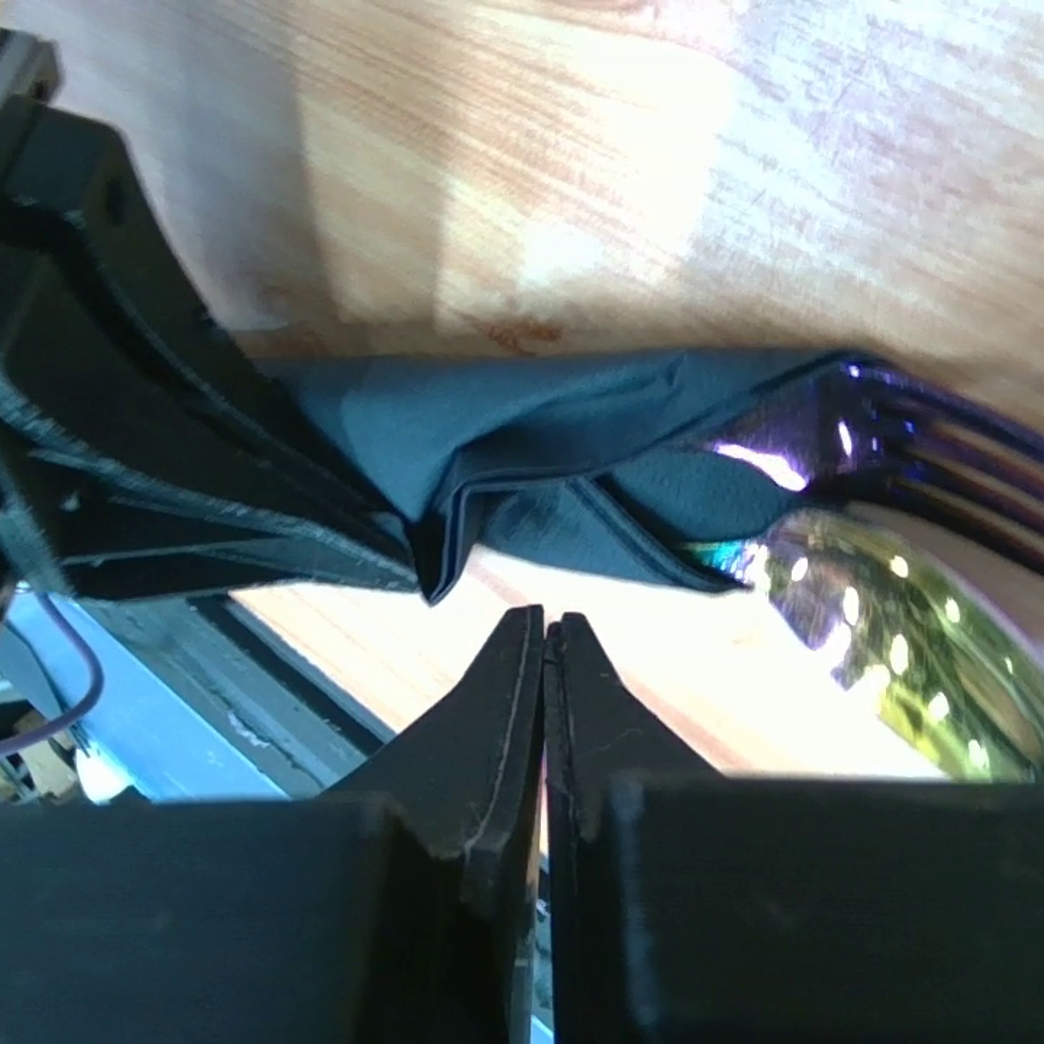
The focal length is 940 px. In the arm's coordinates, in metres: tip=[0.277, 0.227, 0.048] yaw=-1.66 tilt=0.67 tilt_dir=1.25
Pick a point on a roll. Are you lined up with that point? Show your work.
Roll: pixel (564, 435)
Where the gripper would land if lowered straight down: (637, 530)
Offset right in the picture: about -0.014 m
Offset up in the picture: about 0.017 m
Picture right, in the arm's axes = (cos(yaw), sin(yaw)) = (cos(-1.66), sin(-1.66)) = (-0.089, -0.996)
Picture up, in the arm's axes = (-sin(yaw), cos(yaw)) = (0.996, -0.089)
Move = offset right * picture right + offset up * picture up = -0.014 * (-0.089, -0.996) + 0.017 * (0.996, -0.089) = (0.018, 0.012) m
Target = tip + move = (0.277, 0.227) + (0.018, 0.012) = (0.295, 0.239) m
Distance to move = sqrt(0.018^2 + 0.012^2) = 0.022 m
Lined up (within 0.02 m)? 0.022 >= 0.02, so no
